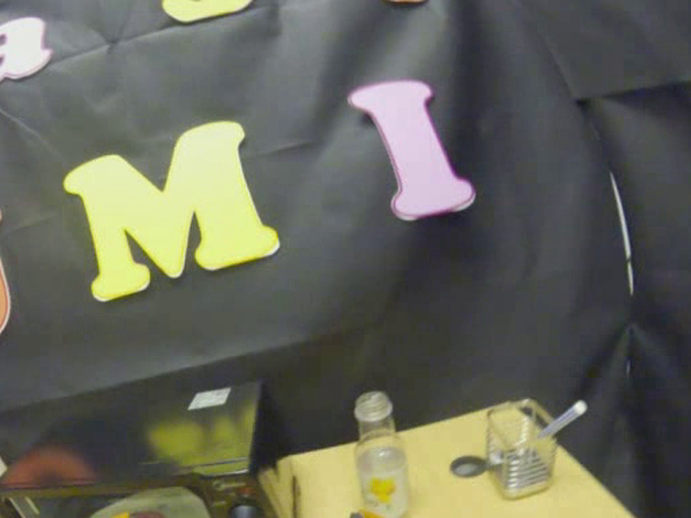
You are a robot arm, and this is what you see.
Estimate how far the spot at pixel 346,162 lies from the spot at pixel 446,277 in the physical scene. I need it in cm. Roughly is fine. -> 28 centimeters
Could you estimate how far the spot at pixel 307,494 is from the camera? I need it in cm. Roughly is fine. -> 52 centimeters
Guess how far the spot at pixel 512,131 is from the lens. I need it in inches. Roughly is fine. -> 31 inches
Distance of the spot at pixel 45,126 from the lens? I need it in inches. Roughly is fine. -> 26 inches
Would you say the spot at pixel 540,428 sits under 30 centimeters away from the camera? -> No
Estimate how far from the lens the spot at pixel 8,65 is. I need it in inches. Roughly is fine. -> 25 inches
